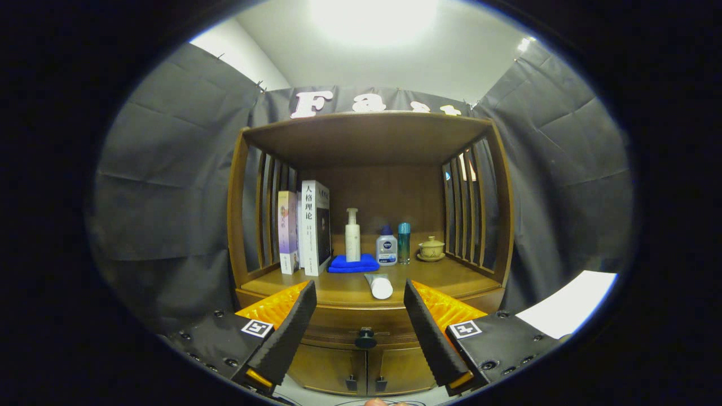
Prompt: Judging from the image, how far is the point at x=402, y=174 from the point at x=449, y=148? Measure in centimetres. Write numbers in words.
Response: twenty-two centimetres

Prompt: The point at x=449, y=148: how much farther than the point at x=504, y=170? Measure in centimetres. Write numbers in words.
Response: seventeen centimetres

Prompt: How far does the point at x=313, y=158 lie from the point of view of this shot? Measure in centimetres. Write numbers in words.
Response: fifty-three centimetres

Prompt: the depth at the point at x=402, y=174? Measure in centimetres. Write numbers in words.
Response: sixty-four centimetres

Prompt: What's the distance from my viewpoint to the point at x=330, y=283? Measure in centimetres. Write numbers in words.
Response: thirty-seven centimetres

